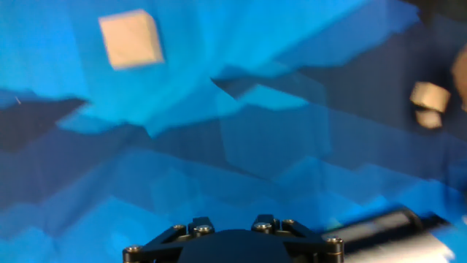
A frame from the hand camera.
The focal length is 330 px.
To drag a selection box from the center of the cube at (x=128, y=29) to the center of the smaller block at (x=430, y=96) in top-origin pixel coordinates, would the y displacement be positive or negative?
positive
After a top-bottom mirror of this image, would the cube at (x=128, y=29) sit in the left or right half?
left
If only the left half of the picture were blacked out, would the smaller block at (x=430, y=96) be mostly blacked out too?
no
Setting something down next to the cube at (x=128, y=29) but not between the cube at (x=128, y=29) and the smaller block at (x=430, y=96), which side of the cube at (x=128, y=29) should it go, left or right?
left
